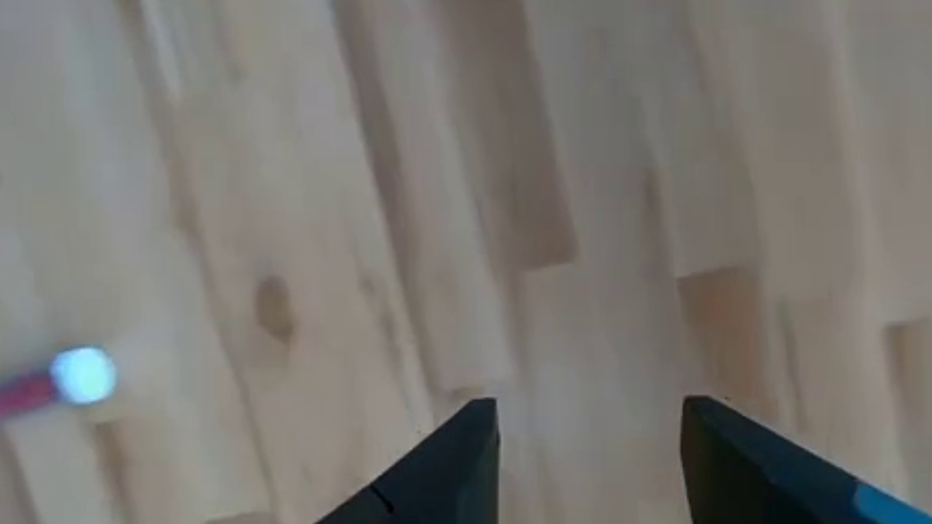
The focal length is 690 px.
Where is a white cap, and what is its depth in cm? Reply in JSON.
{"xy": [83, 368], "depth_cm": 33.1}
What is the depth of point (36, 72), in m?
0.32
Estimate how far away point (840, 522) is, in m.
0.07
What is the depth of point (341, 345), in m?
0.34
